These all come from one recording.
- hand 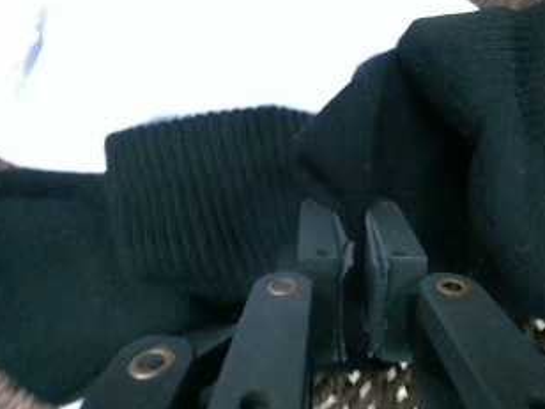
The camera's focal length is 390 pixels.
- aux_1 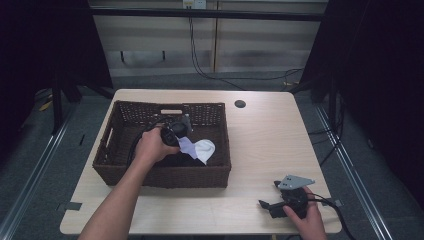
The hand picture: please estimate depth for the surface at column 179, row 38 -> ~129 mm
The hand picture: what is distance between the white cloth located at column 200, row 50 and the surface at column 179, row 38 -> ~8 mm
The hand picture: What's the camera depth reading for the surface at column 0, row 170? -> ~123 mm
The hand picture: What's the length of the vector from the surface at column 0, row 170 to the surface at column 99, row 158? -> ~27 mm
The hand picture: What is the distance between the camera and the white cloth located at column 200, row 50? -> ~130 mm
